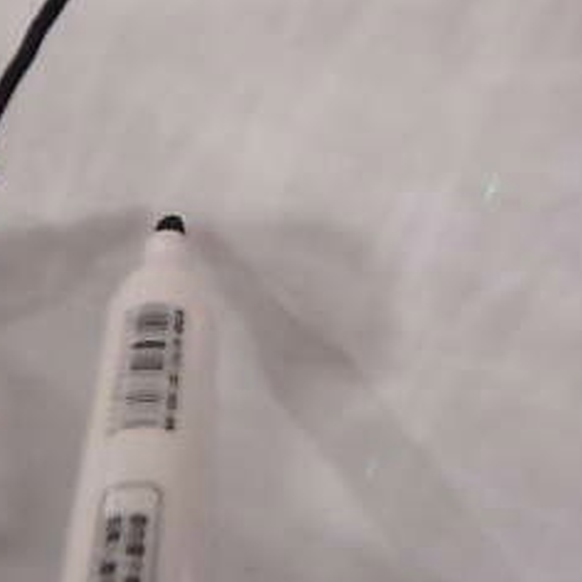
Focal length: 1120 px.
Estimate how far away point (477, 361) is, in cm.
18.3
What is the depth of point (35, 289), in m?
0.19
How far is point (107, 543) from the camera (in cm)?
10.9
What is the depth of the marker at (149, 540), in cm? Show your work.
Actual size: about 1.4 cm
Edges: (66, 538), (202, 542)
Size in pixels = sqrt((202 - 66)^2 + (542 - 538)^2) = 136 px
Distance = focal length * actual size / size in pixels = 1120 * 1.4 / 136 = 11.5 cm
